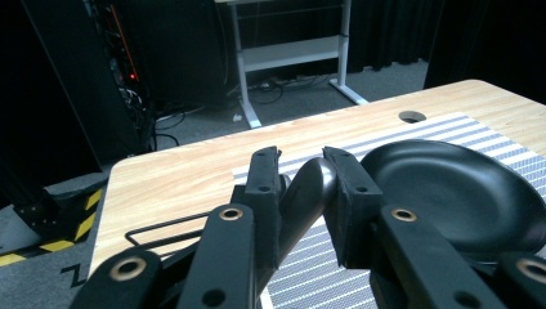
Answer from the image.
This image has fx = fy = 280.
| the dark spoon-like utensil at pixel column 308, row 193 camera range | 9 centimetres |
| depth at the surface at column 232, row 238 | 6 centimetres |
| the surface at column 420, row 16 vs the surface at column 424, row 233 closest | The surface at column 424, row 233 |
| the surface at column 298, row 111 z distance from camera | 182 centimetres |
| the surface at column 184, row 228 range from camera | 36 centimetres |
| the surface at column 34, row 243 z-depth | 107 centimetres |
